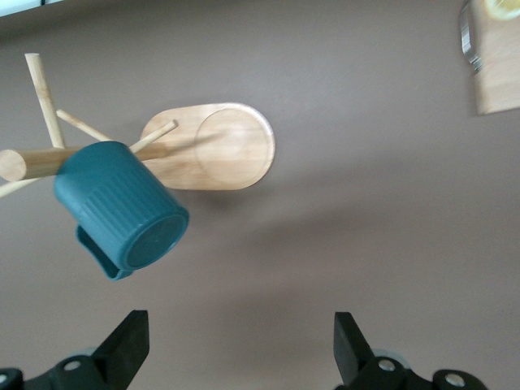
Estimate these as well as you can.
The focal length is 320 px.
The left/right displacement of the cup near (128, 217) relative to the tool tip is 4 inches to the left.
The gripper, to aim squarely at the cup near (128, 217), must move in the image up.
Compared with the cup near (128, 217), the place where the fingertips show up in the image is lower.
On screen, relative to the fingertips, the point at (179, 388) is lower.
